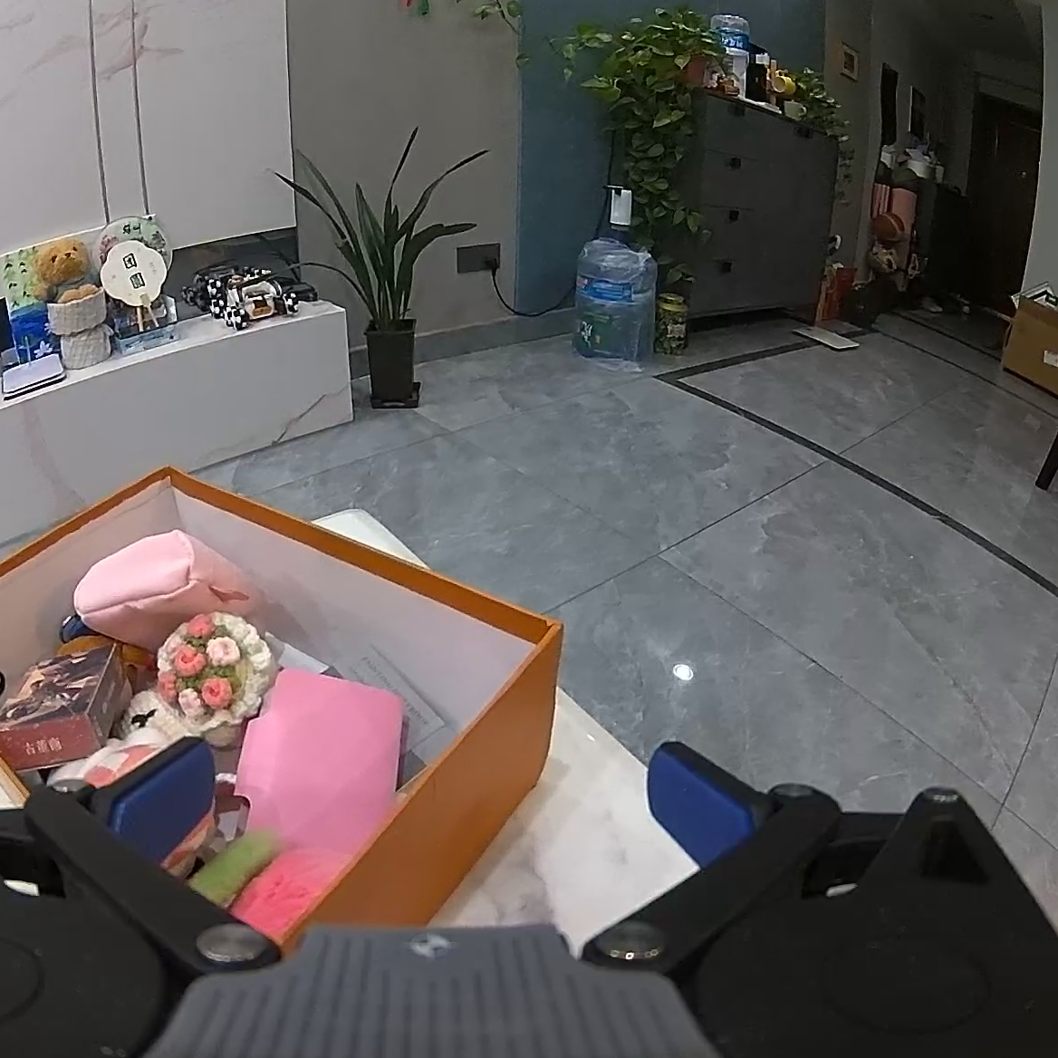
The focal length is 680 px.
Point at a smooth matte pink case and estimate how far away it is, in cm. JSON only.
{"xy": [322, 750], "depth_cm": 32.3}
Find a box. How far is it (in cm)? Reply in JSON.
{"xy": [483, 660], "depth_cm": 34.3}
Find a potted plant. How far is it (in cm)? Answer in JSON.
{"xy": [382, 247], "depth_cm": 156.2}
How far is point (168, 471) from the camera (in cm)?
43.2
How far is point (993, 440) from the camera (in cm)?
179.7
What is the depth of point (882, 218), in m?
3.264
